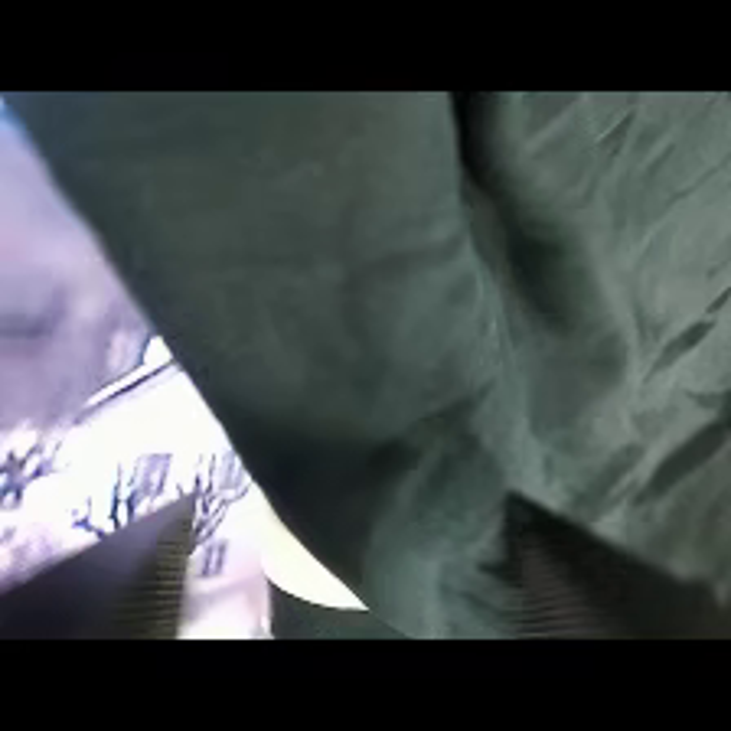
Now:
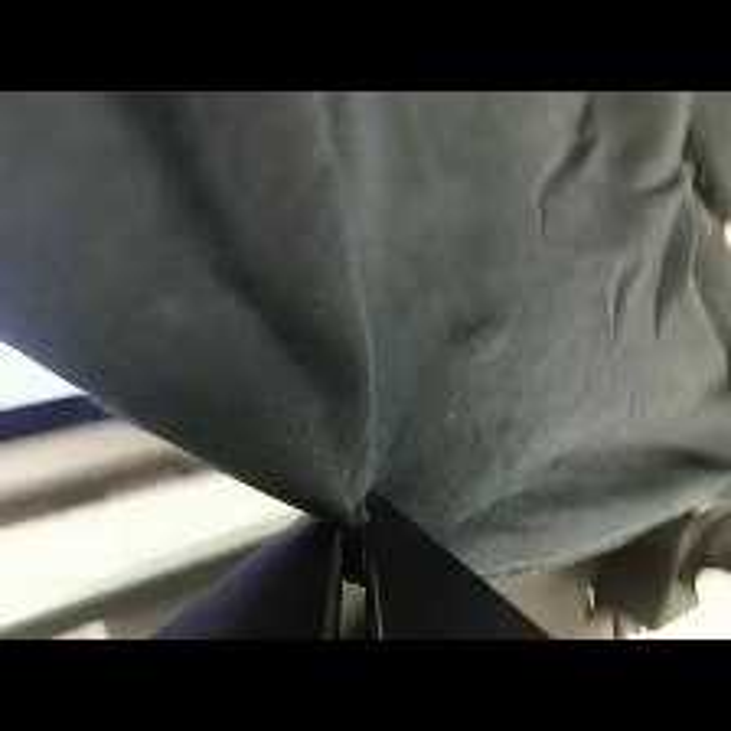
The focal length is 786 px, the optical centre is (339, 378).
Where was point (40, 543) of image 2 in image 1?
out of view
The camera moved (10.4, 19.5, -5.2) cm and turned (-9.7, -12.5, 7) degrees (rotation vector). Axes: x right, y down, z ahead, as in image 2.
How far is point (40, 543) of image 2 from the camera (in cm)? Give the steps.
Match in image 1: out of view, so can't triangulate
Depth ~ 34.7 cm
